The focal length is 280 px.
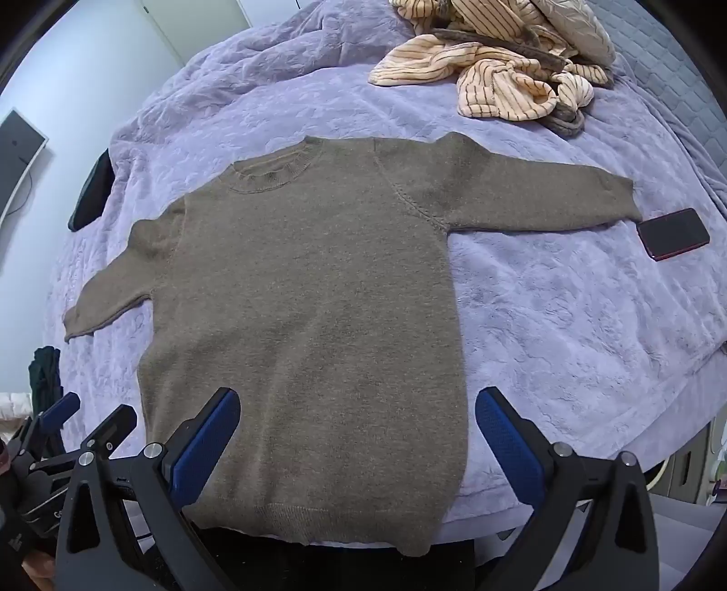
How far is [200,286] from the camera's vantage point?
0.343 m

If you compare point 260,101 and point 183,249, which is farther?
point 260,101

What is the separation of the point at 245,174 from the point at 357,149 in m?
0.185

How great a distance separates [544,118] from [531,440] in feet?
1.740

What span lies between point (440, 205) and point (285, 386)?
273 mm

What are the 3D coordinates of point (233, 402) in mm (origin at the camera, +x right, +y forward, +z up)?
(-50, 102, -38)

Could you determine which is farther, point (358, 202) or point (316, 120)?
point (316, 120)

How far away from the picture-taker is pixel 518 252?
28.7cm

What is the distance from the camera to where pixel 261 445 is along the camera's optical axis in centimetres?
25.2

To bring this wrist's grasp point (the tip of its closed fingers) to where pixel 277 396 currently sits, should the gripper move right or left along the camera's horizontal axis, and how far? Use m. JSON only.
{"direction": "left", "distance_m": 0.081}

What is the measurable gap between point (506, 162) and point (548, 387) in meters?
0.309

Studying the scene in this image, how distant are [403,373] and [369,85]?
1.827ft

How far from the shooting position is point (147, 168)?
47.4cm

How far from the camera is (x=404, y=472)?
22.6cm

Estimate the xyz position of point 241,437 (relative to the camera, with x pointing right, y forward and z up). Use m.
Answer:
(-0.126, 0.264, -0.138)

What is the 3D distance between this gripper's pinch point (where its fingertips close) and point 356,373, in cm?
13.7

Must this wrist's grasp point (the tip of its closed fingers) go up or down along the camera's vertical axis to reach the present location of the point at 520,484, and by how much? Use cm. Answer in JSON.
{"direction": "down", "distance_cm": 1.8}

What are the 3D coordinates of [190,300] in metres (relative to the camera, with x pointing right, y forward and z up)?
(-0.229, 0.338, 0.013)

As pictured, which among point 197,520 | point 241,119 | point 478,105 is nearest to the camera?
point 197,520

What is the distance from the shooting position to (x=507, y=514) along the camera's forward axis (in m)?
0.209

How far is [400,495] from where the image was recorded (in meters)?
0.224

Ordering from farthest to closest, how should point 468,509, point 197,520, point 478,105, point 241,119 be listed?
point 241,119 → point 478,105 → point 197,520 → point 468,509

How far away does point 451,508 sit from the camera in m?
0.224

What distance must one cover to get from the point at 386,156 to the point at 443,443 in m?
0.372

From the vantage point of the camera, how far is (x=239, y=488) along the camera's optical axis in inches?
9.64

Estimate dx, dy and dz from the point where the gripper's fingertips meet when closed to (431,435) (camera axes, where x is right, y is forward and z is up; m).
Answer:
(0.066, 0.100, -0.077)

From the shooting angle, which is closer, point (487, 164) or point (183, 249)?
point (487, 164)
